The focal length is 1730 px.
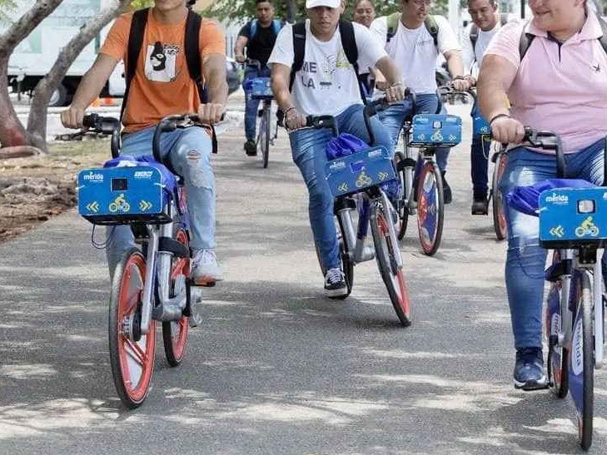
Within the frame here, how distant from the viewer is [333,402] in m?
7.07

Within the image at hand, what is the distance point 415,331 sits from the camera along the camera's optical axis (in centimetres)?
885

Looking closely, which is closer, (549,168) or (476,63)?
(549,168)

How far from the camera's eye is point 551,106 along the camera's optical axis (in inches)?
264

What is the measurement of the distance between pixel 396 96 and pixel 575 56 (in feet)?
9.87

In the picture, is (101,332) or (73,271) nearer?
(101,332)

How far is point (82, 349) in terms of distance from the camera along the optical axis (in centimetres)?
832

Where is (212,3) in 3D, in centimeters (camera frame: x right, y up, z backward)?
(-236, 583, -4494)

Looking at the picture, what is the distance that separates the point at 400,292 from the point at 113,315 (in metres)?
2.55

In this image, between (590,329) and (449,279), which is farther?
(449,279)

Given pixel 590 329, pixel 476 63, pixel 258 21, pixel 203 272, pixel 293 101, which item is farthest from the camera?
pixel 258 21

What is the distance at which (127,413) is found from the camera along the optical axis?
22.5ft

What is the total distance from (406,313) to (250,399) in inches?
80.1

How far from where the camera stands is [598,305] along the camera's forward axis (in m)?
6.33

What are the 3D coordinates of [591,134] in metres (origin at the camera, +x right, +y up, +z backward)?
(1.12, 0.36, -6.72)

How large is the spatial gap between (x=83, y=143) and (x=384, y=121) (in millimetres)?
12829

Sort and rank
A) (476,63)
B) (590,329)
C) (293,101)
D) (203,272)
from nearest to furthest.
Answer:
(590,329) < (203,272) < (293,101) < (476,63)

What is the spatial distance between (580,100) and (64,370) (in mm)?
2672

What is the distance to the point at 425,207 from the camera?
11.9 metres

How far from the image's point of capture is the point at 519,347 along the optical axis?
680 cm

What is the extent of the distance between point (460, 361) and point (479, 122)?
5318 millimetres

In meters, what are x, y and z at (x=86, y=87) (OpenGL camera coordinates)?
(-0.97, 0.62, -7.69)

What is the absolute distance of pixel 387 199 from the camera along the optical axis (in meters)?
9.13
